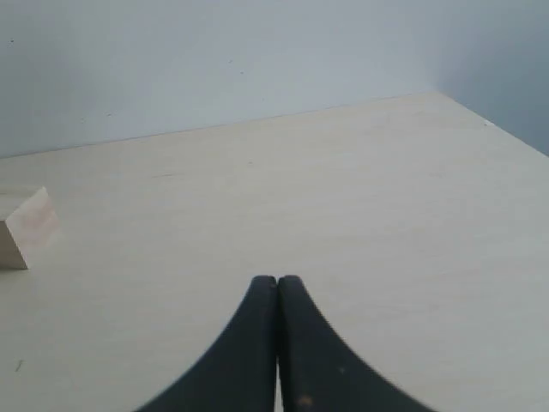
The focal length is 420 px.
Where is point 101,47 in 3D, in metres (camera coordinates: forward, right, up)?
(0.592, -0.238, 0.197)

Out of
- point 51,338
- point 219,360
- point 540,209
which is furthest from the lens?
point 540,209

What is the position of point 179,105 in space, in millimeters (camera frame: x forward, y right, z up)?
(658, -145, 131)

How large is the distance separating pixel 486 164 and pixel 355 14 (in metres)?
0.289

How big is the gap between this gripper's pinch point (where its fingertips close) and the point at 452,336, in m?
0.240

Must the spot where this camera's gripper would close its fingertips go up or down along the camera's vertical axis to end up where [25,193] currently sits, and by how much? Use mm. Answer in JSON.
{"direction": "up", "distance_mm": 29}

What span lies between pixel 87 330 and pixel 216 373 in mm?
323

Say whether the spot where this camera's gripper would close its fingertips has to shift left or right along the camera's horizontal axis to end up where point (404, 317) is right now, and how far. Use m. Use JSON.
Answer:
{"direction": "right", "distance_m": 0.100}

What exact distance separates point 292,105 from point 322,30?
12.2 cm

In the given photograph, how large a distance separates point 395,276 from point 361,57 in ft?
1.362

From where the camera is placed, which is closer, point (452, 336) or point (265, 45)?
point (452, 336)

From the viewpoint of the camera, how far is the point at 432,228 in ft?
1.362

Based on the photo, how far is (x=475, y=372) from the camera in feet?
0.935

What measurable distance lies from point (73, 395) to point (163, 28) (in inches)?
18.49

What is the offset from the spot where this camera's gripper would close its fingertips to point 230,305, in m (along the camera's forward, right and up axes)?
(0.234, -0.037, -0.064)

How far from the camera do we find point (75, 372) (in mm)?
316

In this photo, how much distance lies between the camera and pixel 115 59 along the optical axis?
1.983 feet

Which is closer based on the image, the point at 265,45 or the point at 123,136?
the point at 265,45

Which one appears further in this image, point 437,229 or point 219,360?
point 437,229

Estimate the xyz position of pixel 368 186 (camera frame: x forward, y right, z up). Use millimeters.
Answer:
(490, 110, 3)

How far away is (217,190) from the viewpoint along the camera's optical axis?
51.5 centimetres

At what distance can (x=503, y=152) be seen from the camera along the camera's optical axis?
1.752 feet

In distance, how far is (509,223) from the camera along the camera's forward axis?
16.29 inches

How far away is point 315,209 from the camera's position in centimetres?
46.0

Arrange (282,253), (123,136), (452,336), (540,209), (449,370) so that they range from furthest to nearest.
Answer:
(123,136), (540,209), (282,253), (452,336), (449,370)

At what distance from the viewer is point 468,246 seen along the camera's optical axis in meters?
0.389

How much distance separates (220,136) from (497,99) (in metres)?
0.500
